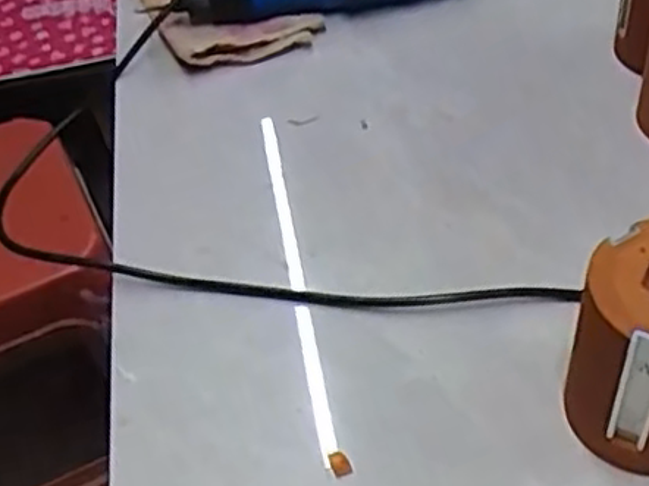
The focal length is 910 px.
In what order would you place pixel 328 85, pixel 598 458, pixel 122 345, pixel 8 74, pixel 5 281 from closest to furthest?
pixel 598 458
pixel 122 345
pixel 328 85
pixel 5 281
pixel 8 74

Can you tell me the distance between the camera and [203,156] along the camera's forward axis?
0.641 meters

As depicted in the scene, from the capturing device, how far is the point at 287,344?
522 mm

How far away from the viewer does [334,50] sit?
711mm

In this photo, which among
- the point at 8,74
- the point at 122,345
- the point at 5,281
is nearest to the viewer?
the point at 122,345

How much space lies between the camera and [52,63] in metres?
1.217

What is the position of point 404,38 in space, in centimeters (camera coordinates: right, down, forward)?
(6.3, -16.2, 71.5)

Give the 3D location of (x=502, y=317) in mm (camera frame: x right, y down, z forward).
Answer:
(101, 42, 514)

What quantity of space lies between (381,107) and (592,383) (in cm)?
29.2

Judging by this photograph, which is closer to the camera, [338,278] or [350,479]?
[350,479]

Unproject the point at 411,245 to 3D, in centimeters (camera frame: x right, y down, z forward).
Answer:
(5.4, 0.2, 55.8)

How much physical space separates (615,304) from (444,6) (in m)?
0.406

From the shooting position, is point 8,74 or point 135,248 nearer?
point 135,248

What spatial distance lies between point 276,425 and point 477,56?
0.336 meters

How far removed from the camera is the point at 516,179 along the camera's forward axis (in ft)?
1.957

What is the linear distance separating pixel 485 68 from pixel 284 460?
0.340 metres

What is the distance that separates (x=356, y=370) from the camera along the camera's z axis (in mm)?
505

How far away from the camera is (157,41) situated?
0.729m

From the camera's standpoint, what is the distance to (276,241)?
57.1 cm

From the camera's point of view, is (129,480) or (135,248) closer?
(129,480)

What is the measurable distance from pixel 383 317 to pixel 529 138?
0.187 meters

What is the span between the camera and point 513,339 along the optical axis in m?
0.501

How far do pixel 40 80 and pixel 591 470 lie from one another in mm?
986
